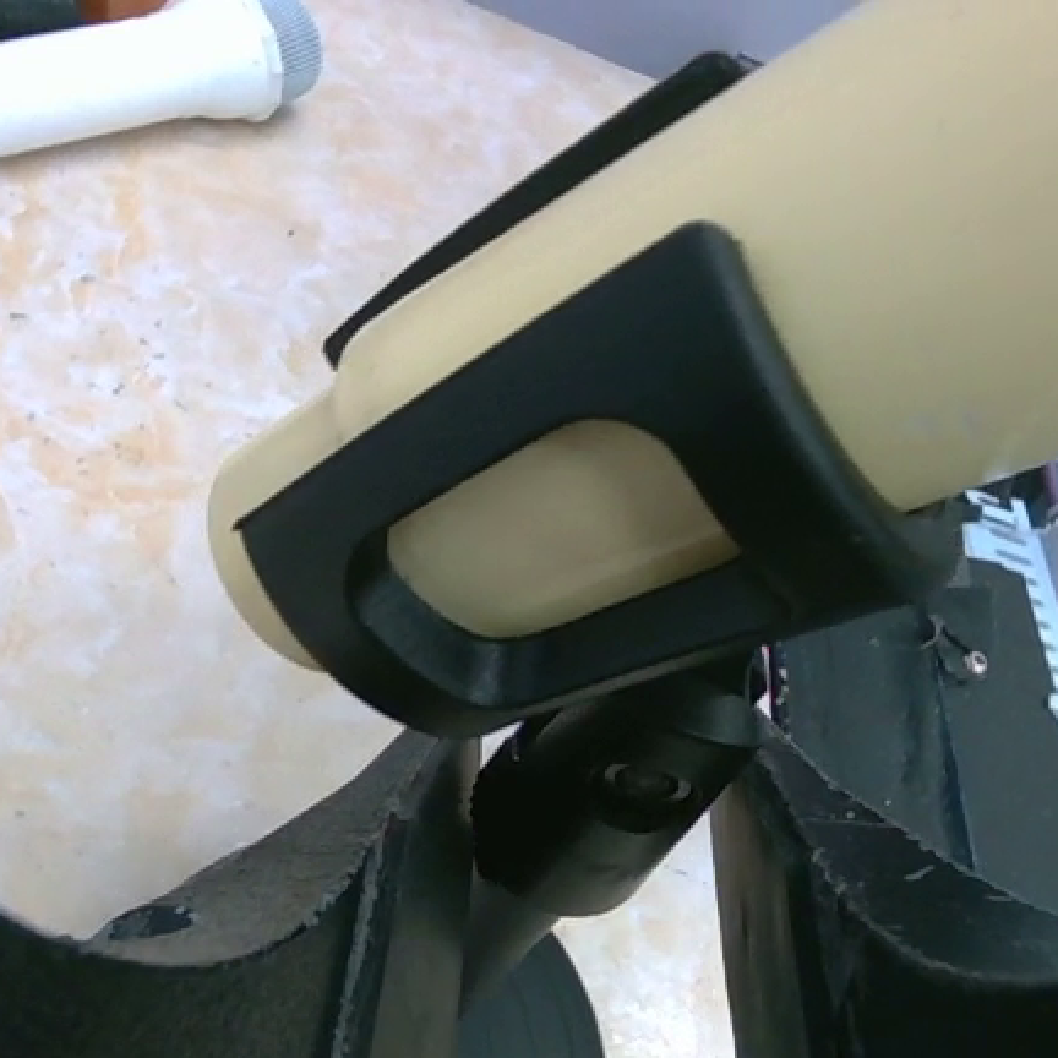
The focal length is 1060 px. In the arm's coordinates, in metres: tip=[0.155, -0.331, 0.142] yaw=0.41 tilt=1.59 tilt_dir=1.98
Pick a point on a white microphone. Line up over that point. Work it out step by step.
White microphone: pixel (219, 60)
Spot straight below the gripper: (413, 1025)
Gap right in the image ≈ -0.119 m
Gap up in the image ≈ 0.320 m
Image right, in the arm's axes = (cos(yaw), sin(yaw)) = (cos(0.41), sin(0.41)) = (0.917, 0.399)
Image up, in the arm's axes = (-sin(yaw), cos(yaw)) = (-0.399, 0.917)
Move = gap right * image right + gap up * image up = -0.119 * (0.917, 0.399) + 0.320 * (-0.399, 0.917) = (-0.237, 0.246) m
Target = tip + move = (0.155, -0.331) + (-0.237, 0.246) = (-0.082, -0.085) m
Distance to move = sqrt((-0.237)^2 + 0.246^2) = 0.342 m
Already lined up (within 0.02 m)? 0.342 >= 0.02, so no
